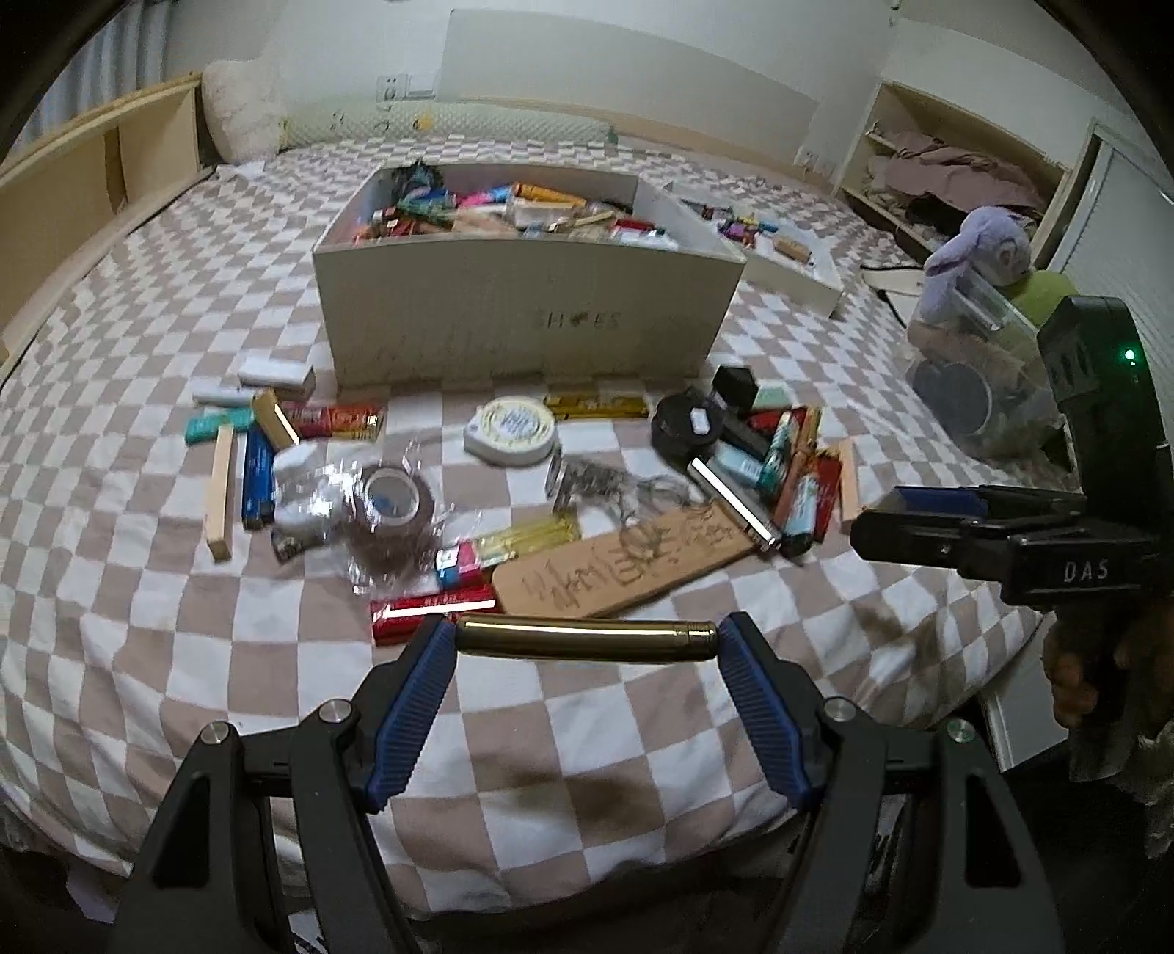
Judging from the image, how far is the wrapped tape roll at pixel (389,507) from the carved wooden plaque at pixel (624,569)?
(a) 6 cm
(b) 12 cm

(b) 12 cm

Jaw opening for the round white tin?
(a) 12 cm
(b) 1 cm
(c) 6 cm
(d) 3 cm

(c) 6 cm

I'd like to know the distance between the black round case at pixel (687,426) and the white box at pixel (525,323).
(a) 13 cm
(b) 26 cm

(a) 13 cm

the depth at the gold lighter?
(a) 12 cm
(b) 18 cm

(a) 12 cm

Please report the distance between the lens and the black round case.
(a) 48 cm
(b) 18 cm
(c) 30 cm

(c) 30 cm

